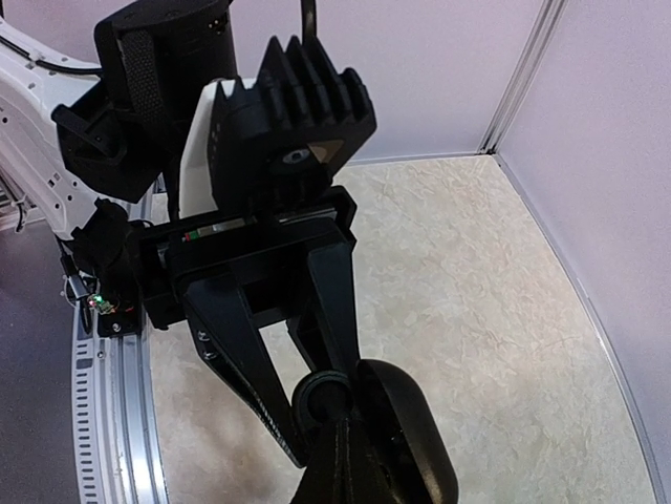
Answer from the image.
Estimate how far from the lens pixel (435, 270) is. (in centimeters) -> Looks like 54.6 cm.
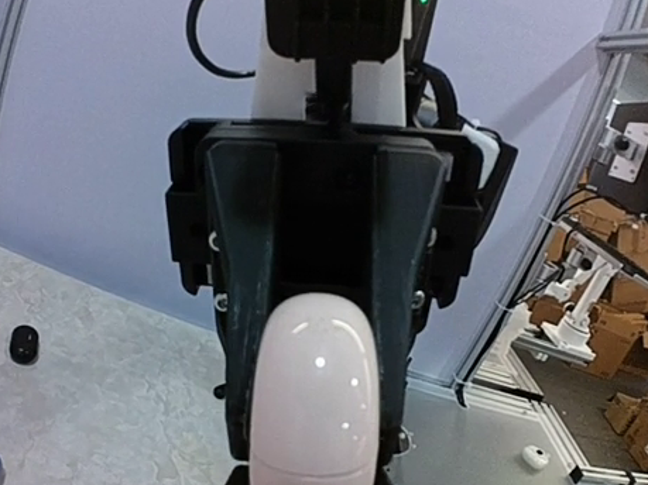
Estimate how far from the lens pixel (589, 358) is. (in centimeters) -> Looks like 131.1 cm.
